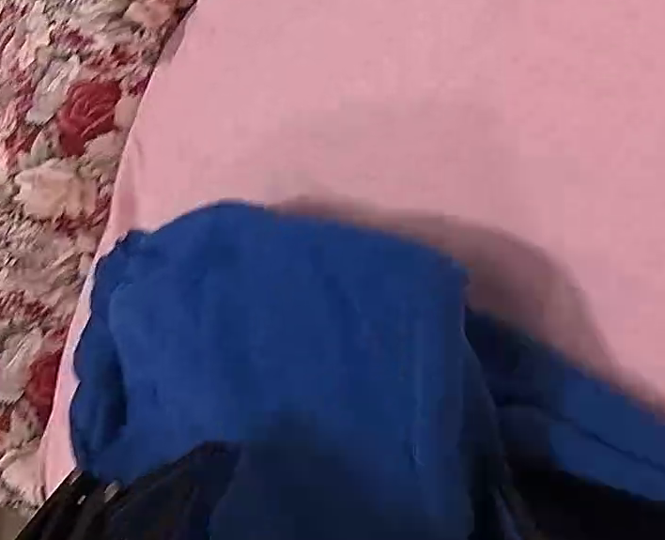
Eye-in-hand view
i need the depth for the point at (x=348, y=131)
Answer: approximately 25.7 cm
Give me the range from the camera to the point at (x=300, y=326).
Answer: approximately 20.2 cm
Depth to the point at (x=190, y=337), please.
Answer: approximately 24.9 cm
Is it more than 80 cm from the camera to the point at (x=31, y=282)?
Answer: nope
